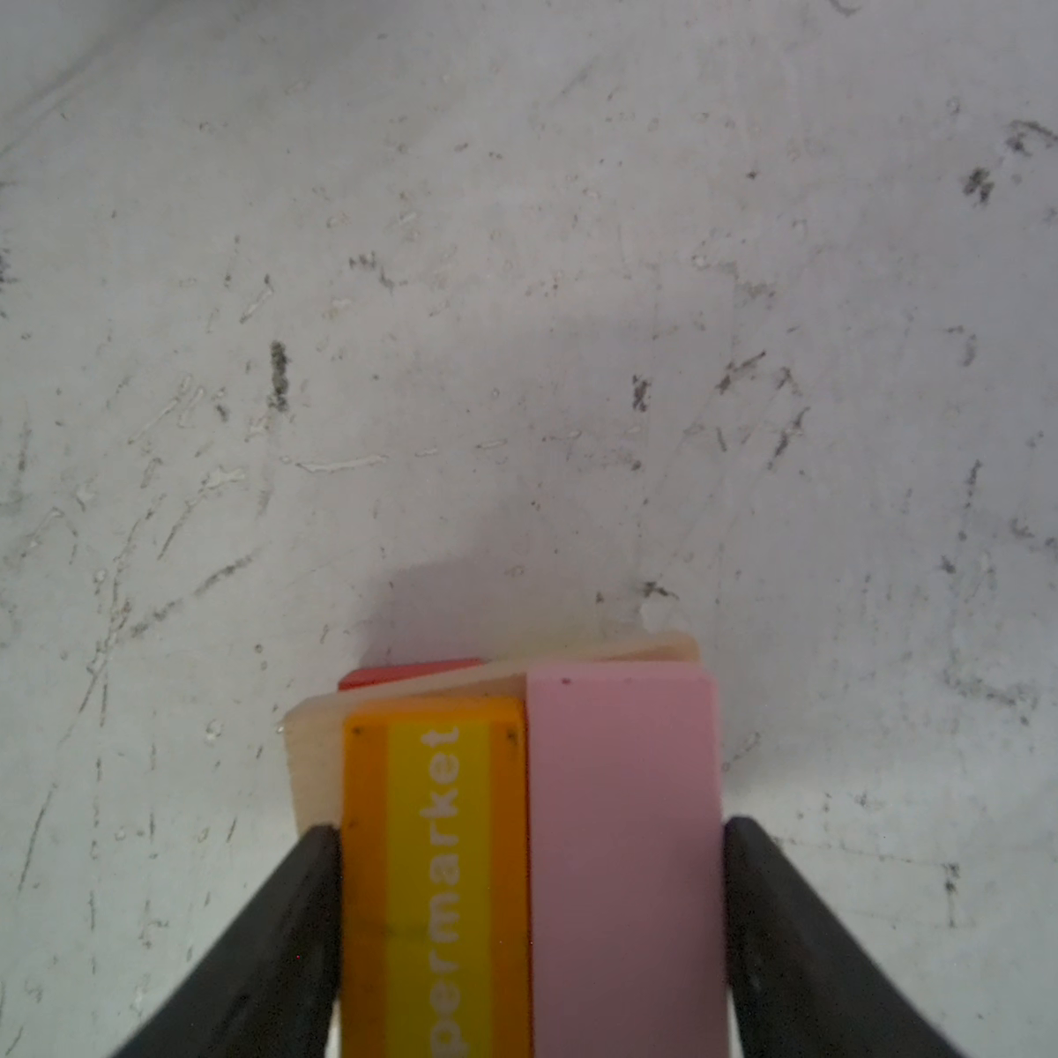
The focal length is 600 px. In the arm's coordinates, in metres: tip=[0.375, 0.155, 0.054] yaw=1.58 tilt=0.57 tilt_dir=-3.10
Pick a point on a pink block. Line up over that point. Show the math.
Pink block: at (627, 813)
Where the gripper would land: (519, 851)
Gap right in the image ≈ 0.016 m
Gap up in the image ≈ 0.008 m
Image right, in the arm's axes = (cos(yaw), sin(yaw)) = (cos(1.58), sin(1.58)) = (-0.009, 1.000)
Image up, in the arm's axes = (-sin(yaw), cos(yaw)) = (-1.000, -0.009)
Move = gap right * image right + gap up * image up = 0.016 * (-0.009, 1.000) + 0.008 * (-1.000, -0.009) = (-0.008, 0.016) m
New position = tip + move = (0.375, 0.155) + (-0.008, 0.016) = (0.367, 0.171) m
Distance to move = sqrt((-0.008)^2 + 0.016^2) = 0.018 m
Lined up before the move (within 0.02 m)? 0.018 < 0.02, so yes
